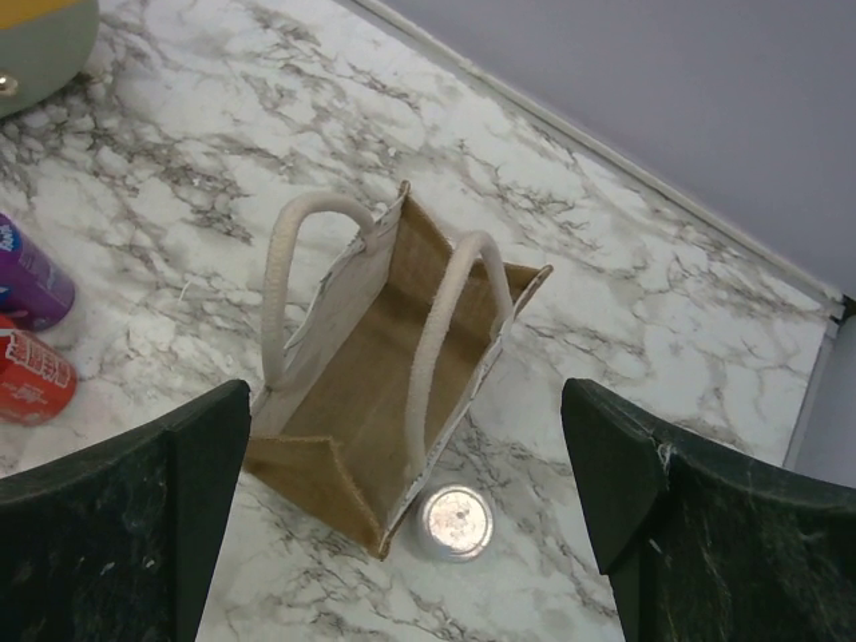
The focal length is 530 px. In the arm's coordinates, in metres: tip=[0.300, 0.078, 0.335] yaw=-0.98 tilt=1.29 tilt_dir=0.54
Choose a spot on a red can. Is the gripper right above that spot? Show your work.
Red can: at (36, 380)
Where the gripper would land: (357, 496)
Error right in the image ≈ -0.236 m
Error up in the image ≈ 0.073 m
Image right, in the arm's axes = (cos(yaw), sin(yaw)) = (cos(-0.98), sin(-0.98)) = (0.557, -0.830)
Image up, in the arm's axes = (-sin(yaw), cos(yaw)) = (0.830, 0.557)
Move = error right · image right + error up · image up = -0.236 · (0.557, -0.830) + 0.073 · (0.830, 0.557) = (-0.071, 0.237) m
New position = tip + move = (0.300, 0.078) + (-0.071, 0.237) = (0.229, 0.315) m
Length of the move = √((-0.071)² + 0.237²) = 0.247 m
Lined up (within 0.02 m)? 0.247 ≥ 0.02, so no
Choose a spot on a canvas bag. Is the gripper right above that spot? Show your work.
Canvas bag: at (391, 355)
Where the gripper would land: (357, 496)
Error right in the image ≈ 0.026 m
Error up in the image ≈ 0.125 m
Image right, in the arm's axes = (cos(yaw), sin(yaw)) = (cos(-0.98), sin(-0.98)) = (0.557, -0.830)
Image up, in the arm's axes = (-sin(yaw), cos(yaw)) = (0.830, 0.557)
Move = error right · image right + error up · image up = 0.026 · (0.557, -0.830) + 0.125 · (0.830, 0.557) = (0.118, 0.048) m
New position = tip + move = (0.300, 0.078) + (0.118, 0.048) = (0.418, 0.126) m
Length of the move = √(0.118² + 0.048²) = 0.127 m
Lined up (within 0.02 m)? 0.127 ≥ 0.02, so no
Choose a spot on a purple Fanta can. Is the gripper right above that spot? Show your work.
Purple Fanta can: at (36, 293)
Where the gripper would land: (357, 496)
Error right in the image ≈ -0.258 m
Error up in the image ≈ 0.144 m
Image right, in the arm's axes = (cos(yaw), sin(yaw)) = (cos(-0.98), sin(-0.98)) = (0.557, -0.830)
Image up, in the arm's axes = (-sin(yaw), cos(yaw)) = (0.830, 0.557)
Move = error right · image right + error up · image up = -0.258 · (0.557, -0.830) + 0.144 · (0.830, 0.557) = (-0.024, 0.294) m
New position = tip + move = (0.300, 0.078) + (-0.024, 0.294) = (0.276, 0.372) m
Length of the move = √((-0.024)² + 0.294²) = 0.295 m
Lined up (within 0.02 m)? 0.295 ≥ 0.02, so no
